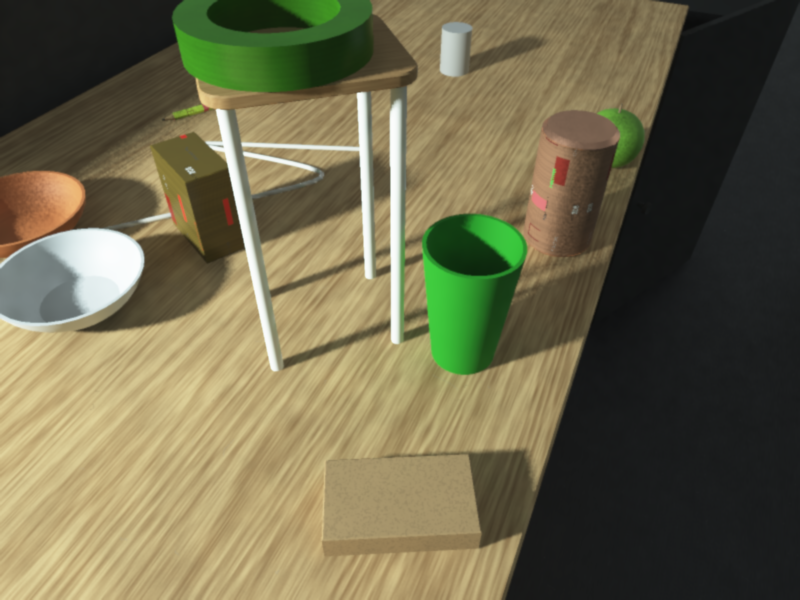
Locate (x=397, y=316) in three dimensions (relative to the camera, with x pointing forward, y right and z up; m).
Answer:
(0.488, -0.002, -0.013)

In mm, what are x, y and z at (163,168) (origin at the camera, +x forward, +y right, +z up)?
(561, -215, 119)

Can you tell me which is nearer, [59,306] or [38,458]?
[38,458]

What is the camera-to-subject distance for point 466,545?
380 mm

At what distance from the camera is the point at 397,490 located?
38.9 centimetres

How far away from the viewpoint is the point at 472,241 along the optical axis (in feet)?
1.530

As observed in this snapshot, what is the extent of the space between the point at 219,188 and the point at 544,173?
287 mm

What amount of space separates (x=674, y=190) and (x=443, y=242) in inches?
46.38

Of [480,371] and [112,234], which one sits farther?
[112,234]

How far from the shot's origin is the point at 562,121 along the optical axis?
0.535m

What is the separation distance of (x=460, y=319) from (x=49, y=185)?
472mm

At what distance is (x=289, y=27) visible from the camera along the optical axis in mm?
399

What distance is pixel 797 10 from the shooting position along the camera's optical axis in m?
3.332

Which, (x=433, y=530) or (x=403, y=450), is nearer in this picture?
(x=433, y=530)

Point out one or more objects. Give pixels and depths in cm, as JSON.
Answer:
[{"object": "bowl", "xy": [69, 280], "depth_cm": 55.9}]

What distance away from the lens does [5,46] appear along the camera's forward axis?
2.490 ft

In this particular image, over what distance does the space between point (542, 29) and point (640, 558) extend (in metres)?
0.967

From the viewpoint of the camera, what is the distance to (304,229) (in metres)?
0.623
